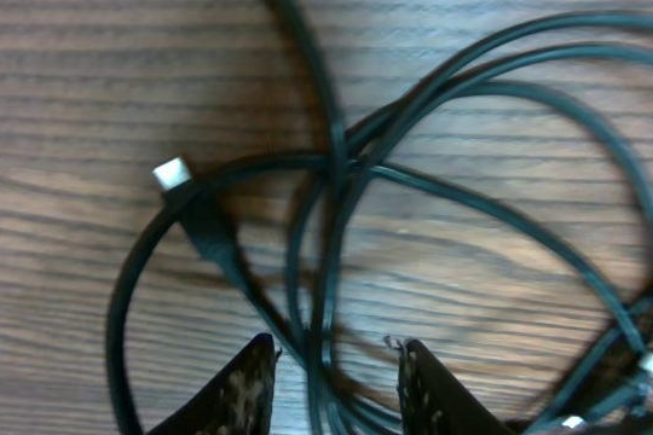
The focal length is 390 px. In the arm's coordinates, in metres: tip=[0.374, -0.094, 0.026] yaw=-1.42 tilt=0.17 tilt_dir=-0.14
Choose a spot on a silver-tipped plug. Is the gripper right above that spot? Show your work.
Silver-tipped plug: pixel (173, 175)
Spot straight below the gripper: (335, 294)
Gap right in the picture ~ -0.046 m
Gap up in the picture ~ 0.039 m
Picture right, in the arm's axes = (cos(yaw), sin(yaw)) = (cos(-1.42), sin(-1.42)) = (0.150, -0.989)
Picture up, in the arm's axes = (-sin(yaw), cos(yaw)) = (0.989, 0.150)
Move = gap right * picture right + gap up * picture up = -0.046 * (0.150, -0.989) + 0.039 * (0.989, 0.150) = (0.032, 0.051) m
Target = tip + move = (0.374, -0.094) + (0.032, 0.051) = (0.406, -0.043) m
Distance to move = sqrt(0.032**2 + 0.051**2) = 0.060 m
Lined up (within 0.02 m)? 0.060 >= 0.02, so no
